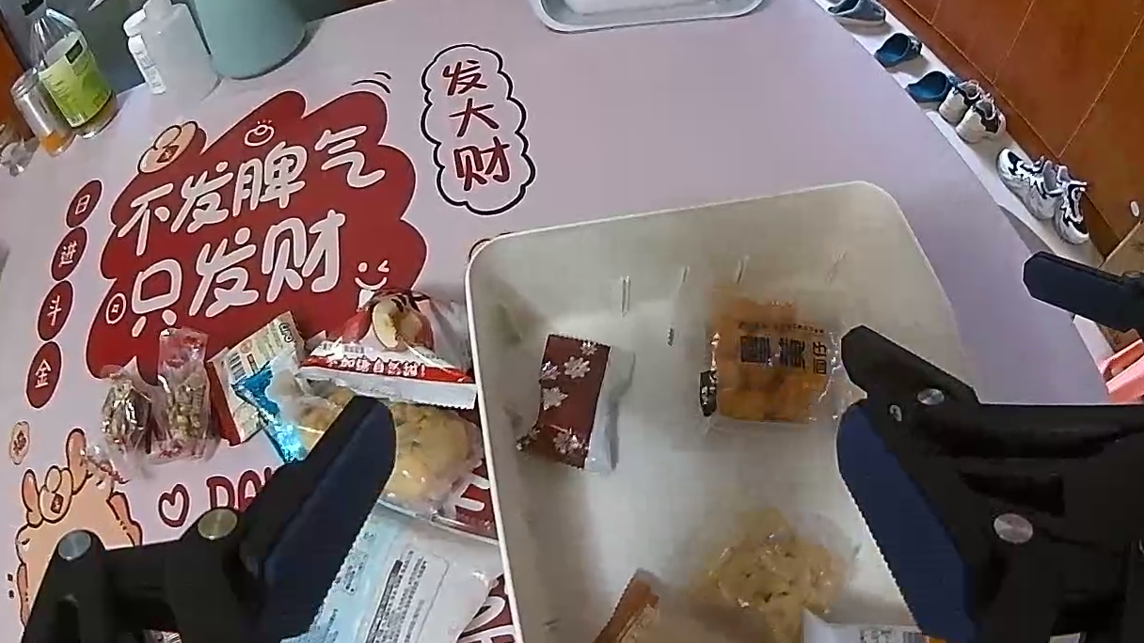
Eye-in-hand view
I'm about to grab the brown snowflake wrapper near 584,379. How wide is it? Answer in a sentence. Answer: A grasp on the brown snowflake wrapper near 584,379 requires a jaw opening of about 4.4 cm.
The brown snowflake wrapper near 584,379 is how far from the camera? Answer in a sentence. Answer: The z-distance from the camera to the brown snowflake wrapper near 584,379 is 31.6 cm.
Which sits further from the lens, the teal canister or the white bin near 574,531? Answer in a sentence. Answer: From the camera's viewpoint, the farther of the white bin near 574,531 and the teal canister is the teal canister.
